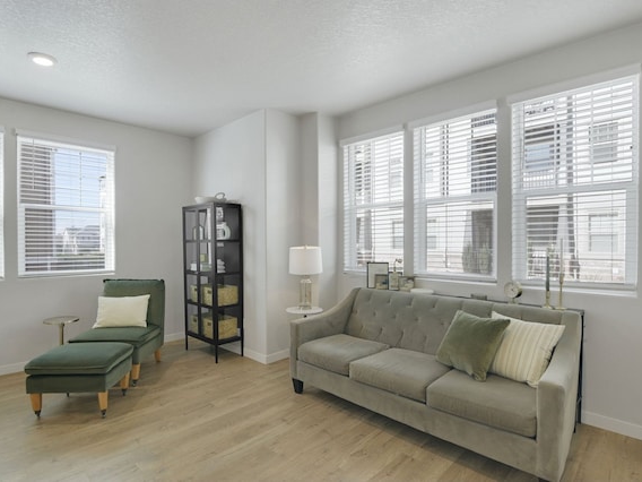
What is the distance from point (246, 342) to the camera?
430 cm

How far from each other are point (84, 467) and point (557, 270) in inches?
141

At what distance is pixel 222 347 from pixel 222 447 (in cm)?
227

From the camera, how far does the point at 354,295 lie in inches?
148

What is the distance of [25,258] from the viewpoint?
3.73 metres

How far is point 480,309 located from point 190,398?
8.32 ft

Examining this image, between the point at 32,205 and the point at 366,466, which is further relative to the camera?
the point at 32,205

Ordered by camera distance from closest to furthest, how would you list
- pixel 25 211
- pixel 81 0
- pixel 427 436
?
pixel 81 0 < pixel 427 436 < pixel 25 211

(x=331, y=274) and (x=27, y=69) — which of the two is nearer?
(x=27, y=69)

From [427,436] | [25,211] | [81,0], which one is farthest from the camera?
[25,211]

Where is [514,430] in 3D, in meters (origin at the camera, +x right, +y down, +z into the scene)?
(1.06, 1.04, 2.05)

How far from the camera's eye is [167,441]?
2450 millimetres

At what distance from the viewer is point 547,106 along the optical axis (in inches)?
117

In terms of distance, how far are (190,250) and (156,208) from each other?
2.49ft

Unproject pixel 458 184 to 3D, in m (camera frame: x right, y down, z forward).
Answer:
(1.29, -0.53, 3.49)

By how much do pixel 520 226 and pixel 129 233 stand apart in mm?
4302

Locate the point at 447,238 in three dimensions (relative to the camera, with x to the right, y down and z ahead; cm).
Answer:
(121, -3, 357)

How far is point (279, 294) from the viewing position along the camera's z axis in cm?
417

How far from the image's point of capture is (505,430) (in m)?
2.09

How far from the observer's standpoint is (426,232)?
12.2 feet

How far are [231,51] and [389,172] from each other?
2.03 meters

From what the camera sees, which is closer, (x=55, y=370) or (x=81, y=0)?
(x=81, y=0)

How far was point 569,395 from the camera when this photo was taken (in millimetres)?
2151
